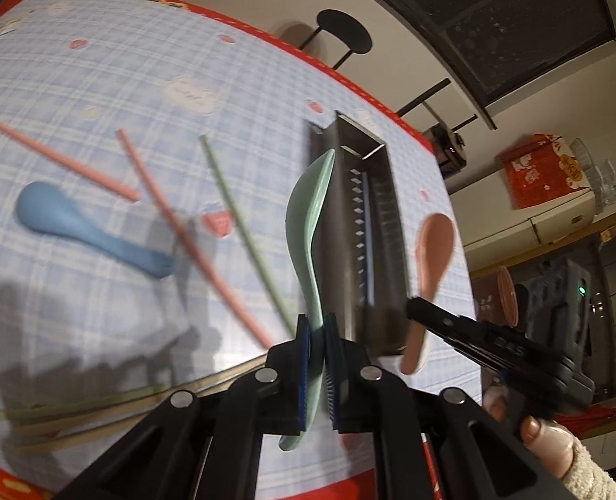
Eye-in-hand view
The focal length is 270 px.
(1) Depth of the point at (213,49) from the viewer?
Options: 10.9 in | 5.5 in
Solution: 10.9 in
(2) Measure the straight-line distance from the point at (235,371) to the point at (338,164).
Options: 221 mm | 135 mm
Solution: 221 mm
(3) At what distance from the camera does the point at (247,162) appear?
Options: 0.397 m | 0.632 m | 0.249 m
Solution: 0.249 m
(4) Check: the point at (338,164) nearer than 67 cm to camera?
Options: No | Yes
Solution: Yes
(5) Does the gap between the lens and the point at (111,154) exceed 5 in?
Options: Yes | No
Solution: Yes
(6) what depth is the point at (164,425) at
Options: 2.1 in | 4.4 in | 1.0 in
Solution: 2.1 in
